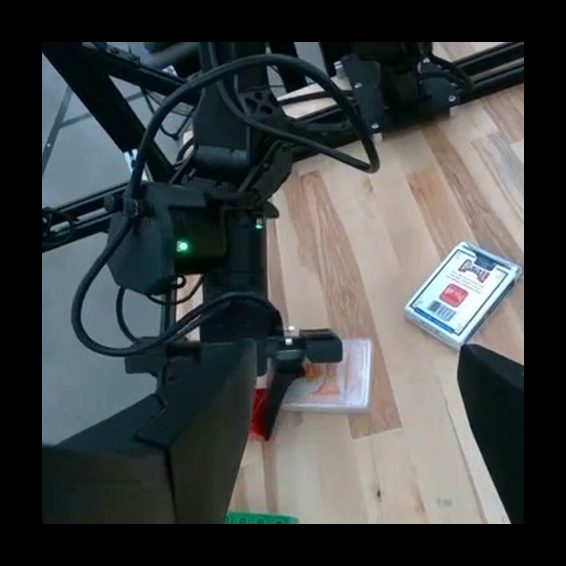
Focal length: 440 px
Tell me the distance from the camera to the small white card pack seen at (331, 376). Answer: 415 millimetres
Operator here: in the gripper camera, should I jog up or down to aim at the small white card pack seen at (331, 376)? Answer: down
